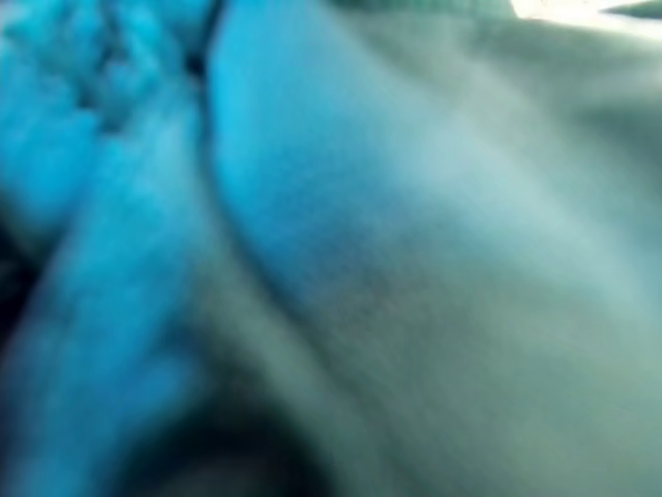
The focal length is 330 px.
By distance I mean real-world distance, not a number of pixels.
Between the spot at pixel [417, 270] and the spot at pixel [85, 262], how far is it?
65 mm

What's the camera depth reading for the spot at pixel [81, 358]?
58 mm

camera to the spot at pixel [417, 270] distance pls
62 mm

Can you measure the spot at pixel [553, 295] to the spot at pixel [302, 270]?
48 mm

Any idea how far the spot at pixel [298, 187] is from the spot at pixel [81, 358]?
51 mm

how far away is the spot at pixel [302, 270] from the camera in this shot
63 mm

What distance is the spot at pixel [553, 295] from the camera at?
62 mm

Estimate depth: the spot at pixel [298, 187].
67 mm

